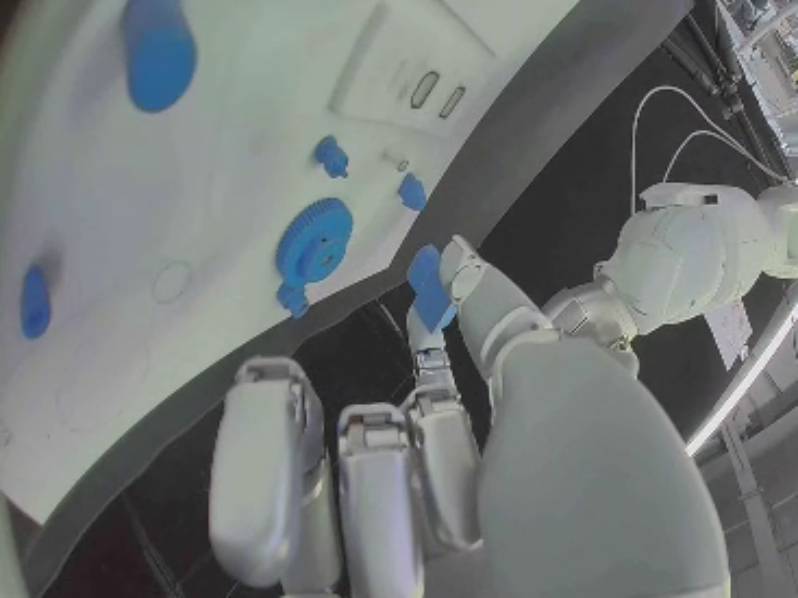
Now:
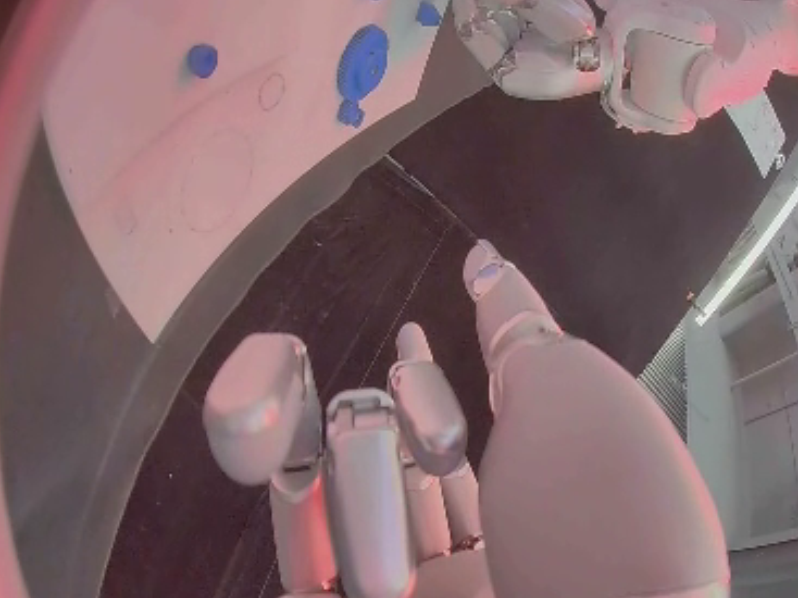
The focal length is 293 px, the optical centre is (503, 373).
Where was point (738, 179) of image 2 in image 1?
[702, 370]
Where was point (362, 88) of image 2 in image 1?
[308, 275]
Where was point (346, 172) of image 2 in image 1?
[288, 342]
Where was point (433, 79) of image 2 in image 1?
[409, 247]
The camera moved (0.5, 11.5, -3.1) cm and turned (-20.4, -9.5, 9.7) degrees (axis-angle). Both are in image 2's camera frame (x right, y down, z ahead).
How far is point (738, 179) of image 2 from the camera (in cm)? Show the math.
Same point in image 1: (702, 370)
Lens distortion: too large to triangulate
Depth by eye ≈ 80.5 cm
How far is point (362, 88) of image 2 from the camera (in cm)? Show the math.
Same point in image 1: (308, 275)
Lens distortion: too large to triangulate
Depth by eye ≈ 20.0 cm
